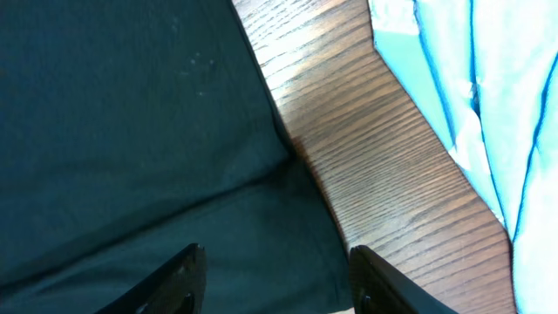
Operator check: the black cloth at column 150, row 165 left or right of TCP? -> left
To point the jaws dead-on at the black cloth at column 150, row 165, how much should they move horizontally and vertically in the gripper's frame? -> 10.2 centimeters to the left; 3.0 centimeters down
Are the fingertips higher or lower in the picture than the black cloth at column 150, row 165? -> lower
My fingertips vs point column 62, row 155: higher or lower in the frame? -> lower
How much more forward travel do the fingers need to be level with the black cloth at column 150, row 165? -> 13.0 centimeters
